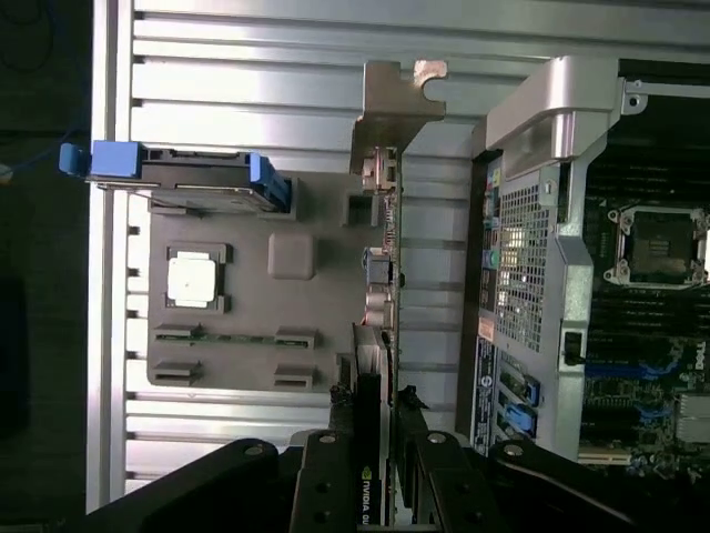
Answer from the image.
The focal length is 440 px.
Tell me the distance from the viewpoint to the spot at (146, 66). Approximately 40.6 centimeters.
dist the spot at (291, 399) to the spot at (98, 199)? The distance is about 26.3 centimeters.
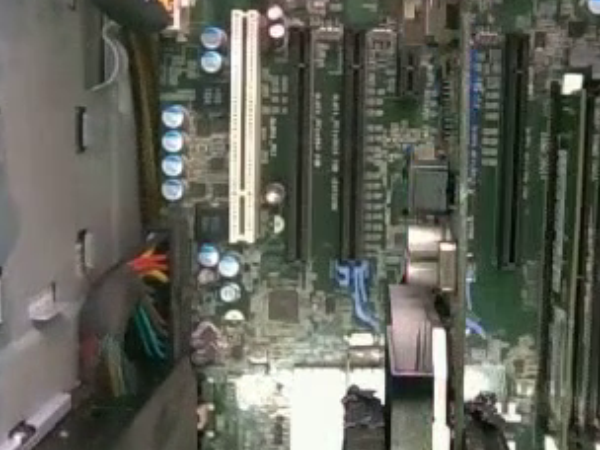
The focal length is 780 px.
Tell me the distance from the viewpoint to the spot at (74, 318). Approximately 24.5 centimeters.
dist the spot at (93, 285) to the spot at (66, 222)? The distance is about 2.4 centimeters.
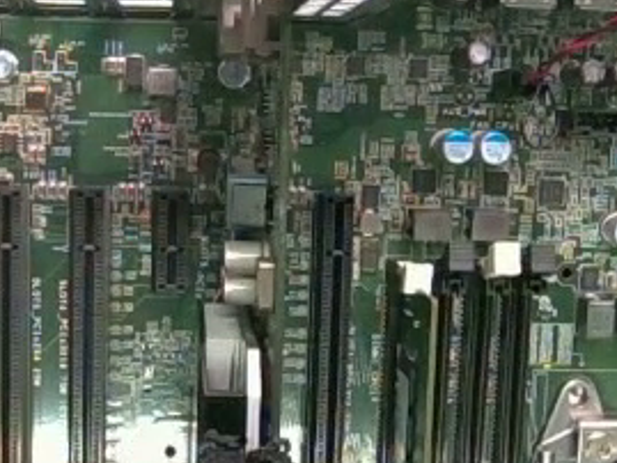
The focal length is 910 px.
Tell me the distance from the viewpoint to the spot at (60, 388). Approximately 22.9 centimeters.
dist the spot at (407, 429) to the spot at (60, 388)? The distance is about 9.1 centimeters.
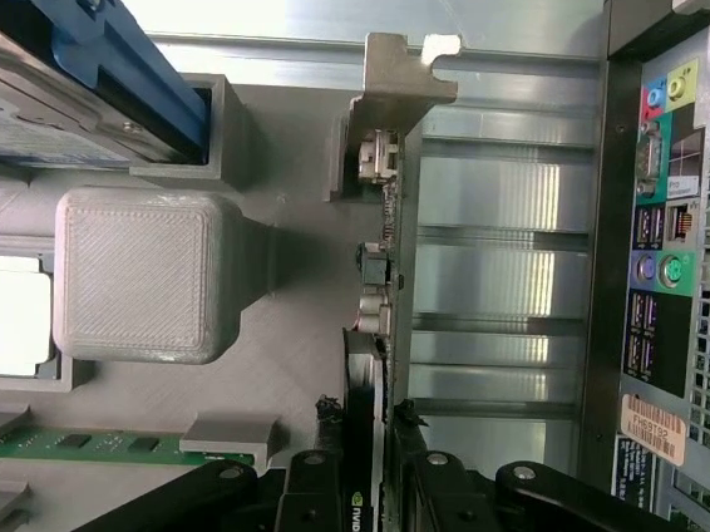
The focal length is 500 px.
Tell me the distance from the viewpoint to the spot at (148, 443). Approximately 20.8 centimeters.
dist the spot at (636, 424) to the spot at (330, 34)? The distance is about 21.2 centimeters.
